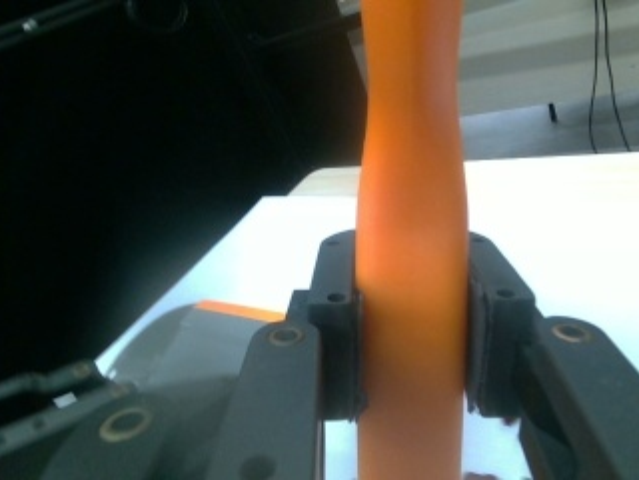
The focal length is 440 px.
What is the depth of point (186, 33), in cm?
135.4
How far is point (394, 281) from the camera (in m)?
0.082
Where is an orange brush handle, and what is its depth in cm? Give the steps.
Position in the image: (412, 207)
Opposite edges: (356, 240), (466, 240)
Size in the image = 466 - 356 = 110 px
Actual size: about 2.1 cm
Depth = focal length * actual size / size in the image = 440 * 2.1 / 110 = 8.4 cm
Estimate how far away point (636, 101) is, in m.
1.574
